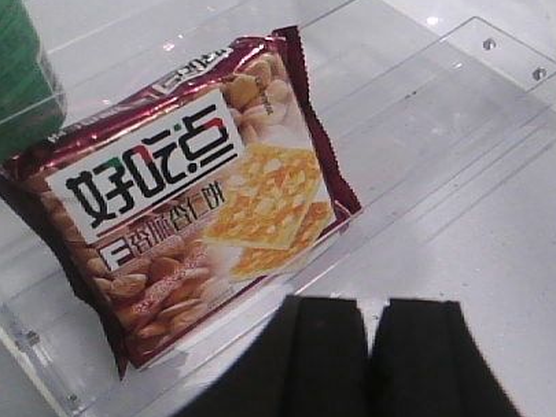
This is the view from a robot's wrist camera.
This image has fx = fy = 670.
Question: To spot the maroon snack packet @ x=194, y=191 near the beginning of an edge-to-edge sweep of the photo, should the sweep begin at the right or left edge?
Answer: left

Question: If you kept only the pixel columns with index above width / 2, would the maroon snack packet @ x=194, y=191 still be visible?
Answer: no

